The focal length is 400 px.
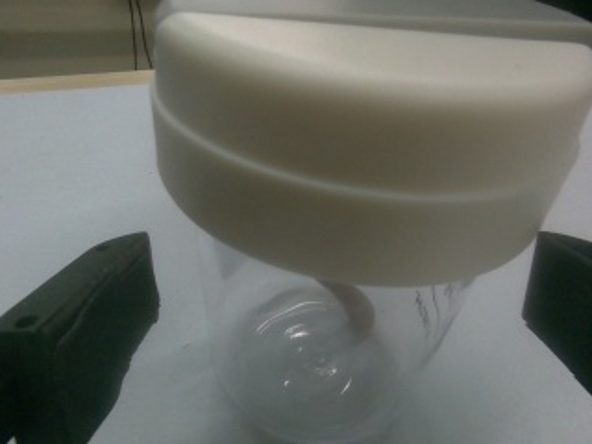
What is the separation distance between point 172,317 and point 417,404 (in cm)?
9.8

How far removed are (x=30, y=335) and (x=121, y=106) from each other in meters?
0.279

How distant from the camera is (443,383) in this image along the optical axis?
14.7 centimetres

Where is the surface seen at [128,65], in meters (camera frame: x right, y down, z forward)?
(-0.551, -0.515, 1.322)

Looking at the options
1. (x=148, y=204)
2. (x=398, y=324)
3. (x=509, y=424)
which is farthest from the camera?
(x=148, y=204)

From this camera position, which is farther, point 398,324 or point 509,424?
point 398,324

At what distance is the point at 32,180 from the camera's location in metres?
0.224

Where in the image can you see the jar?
(343,278)

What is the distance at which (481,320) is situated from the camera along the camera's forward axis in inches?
6.69

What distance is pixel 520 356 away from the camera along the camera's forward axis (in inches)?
6.22

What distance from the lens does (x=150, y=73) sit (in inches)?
16.20

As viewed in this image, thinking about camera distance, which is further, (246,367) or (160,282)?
(160,282)

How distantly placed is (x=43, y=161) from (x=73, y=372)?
0.218 meters

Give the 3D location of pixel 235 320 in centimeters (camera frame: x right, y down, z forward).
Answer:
(-2.4, 4.0, 16.2)

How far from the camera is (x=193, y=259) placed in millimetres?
186

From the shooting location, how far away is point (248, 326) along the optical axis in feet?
0.527

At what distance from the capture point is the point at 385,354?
0.508ft

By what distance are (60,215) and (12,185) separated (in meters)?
0.042
